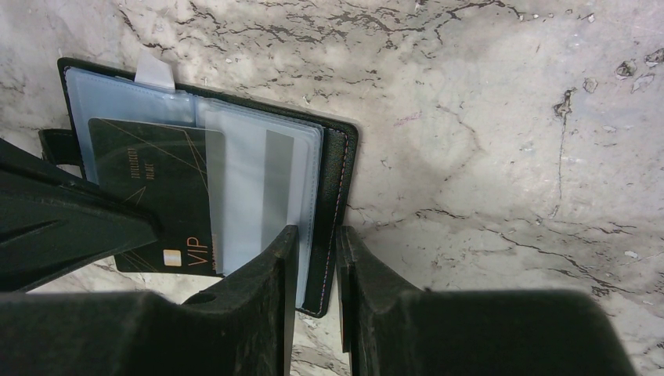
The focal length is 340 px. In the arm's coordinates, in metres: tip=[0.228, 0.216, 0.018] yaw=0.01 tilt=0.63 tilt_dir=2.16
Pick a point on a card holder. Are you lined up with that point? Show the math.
Card holder: pixel (339, 176)
Spot straight below the gripper: (320, 230)
Gap right in the picture ~ 0.008 m
Gap up in the picture ~ 0.026 m
Picture right, in the arm's axes = (cos(yaw), sin(yaw)) = (cos(0.01), sin(0.01)) = (1.000, 0.010)
Picture up, in the arm's axes = (-sin(yaw), cos(yaw)) = (-0.010, 1.000)
Move = gap right * picture right + gap up * picture up = 0.008 * (1.000, 0.010) + 0.026 * (-0.010, 1.000) = (0.008, 0.026) m
Goal = tip + move = (0.228, 0.216) + (0.008, 0.026) = (0.236, 0.242) m
Distance to move = sqrt(0.008**2 + 0.026**2) = 0.027 m
Lined up (within 0.02 m)? 0.027 >= 0.02, so no
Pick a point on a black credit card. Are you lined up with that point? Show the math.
Black credit card: pixel (156, 192)
Spot straight below the gripper: (320, 230)
Gap right in the picture ~ -0.077 m
Gap up in the picture ~ 0.013 m
Picture right, in the arm's axes = (cos(yaw), sin(yaw)) = (cos(0.01), sin(0.01)) = (1.000, 0.010)
Picture up, in the arm's axes = (-sin(yaw), cos(yaw)) = (-0.010, 1.000)
Move = gap right * picture right + gap up * picture up = -0.077 * (1.000, 0.010) + 0.013 * (-0.010, 1.000) = (-0.077, 0.012) m
Goal = tip + move = (0.228, 0.216) + (-0.077, 0.012) = (0.151, 0.228) m
Distance to move = sqrt((-0.077)**2 + 0.012**2) = 0.078 m
Lined up (within 0.02 m)? 0.078 >= 0.02, so no
